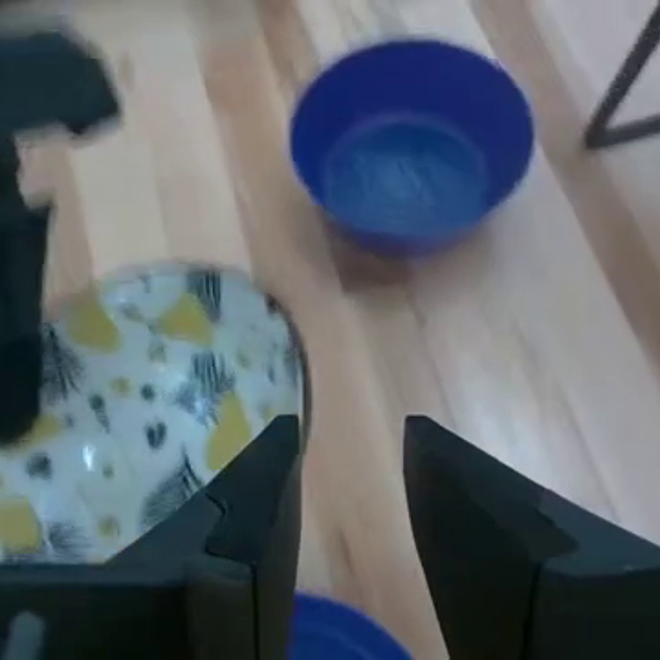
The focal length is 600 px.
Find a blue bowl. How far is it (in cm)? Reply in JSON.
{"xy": [413, 121], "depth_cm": 33.2}
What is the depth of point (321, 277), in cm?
31.4
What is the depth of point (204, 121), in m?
0.36
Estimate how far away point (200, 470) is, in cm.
19.0
